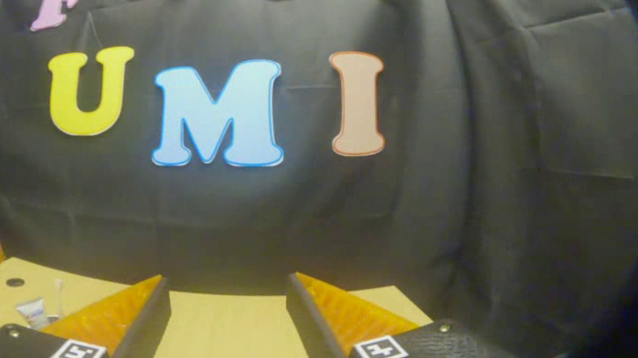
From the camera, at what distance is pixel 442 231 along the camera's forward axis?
937mm

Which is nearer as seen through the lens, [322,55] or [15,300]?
[15,300]

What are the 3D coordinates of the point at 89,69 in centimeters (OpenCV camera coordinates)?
(-72.6, -42.8, 72.0)

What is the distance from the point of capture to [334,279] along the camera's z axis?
2.911 ft

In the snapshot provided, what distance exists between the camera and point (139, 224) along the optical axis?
0.789 metres

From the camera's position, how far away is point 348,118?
84.0 cm

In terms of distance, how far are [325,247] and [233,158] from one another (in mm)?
397

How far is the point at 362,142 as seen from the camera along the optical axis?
2.798 ft

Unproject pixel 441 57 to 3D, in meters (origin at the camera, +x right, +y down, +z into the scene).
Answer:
(0.437, -0.435, 0.874)

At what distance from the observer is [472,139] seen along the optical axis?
0.910 meters

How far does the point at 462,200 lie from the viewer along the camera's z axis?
935 mm

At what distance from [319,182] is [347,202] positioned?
109mm

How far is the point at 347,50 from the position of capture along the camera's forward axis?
833 mm

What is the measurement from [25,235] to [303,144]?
3.469 feet

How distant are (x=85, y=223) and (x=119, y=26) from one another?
0.786 meters

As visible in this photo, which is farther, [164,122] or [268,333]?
[164,122]

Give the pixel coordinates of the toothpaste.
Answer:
(35,312)
